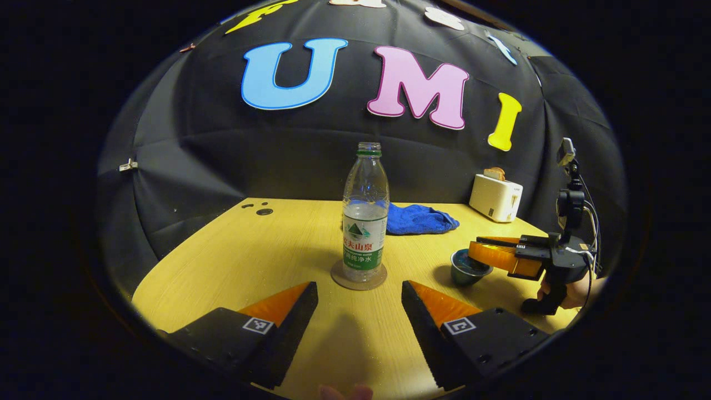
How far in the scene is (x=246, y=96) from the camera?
0.360m

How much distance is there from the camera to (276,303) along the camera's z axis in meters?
0.100

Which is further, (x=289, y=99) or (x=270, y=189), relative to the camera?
(x=270, y=189)

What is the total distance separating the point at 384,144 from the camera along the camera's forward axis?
0.518 m

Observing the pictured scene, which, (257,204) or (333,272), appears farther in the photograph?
(257,204)

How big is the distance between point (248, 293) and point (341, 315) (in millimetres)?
145

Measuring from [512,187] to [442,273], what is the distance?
47.1 centimetres

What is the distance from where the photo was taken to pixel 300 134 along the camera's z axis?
0.470 meters

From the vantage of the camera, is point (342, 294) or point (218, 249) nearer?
point (342, 294)

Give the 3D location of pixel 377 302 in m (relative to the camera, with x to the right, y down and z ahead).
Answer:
(0.026, 0.161, 0.222)

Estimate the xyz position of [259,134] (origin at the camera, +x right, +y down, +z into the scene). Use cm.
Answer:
(-30.5, -24.0, 44.7)

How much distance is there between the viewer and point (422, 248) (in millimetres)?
370

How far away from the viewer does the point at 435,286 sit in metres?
0.252

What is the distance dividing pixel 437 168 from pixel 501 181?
259 mm

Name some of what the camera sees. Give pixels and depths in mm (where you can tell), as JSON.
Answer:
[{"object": "teacup", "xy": [466, 269], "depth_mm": 234}, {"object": "clear water bottle", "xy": [365, 214]}, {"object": "round coaster", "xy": [339, 276], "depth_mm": 268}]

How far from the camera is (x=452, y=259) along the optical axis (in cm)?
25.5

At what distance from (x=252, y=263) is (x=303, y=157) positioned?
0.374 meters

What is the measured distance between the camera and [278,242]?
347 millimetres
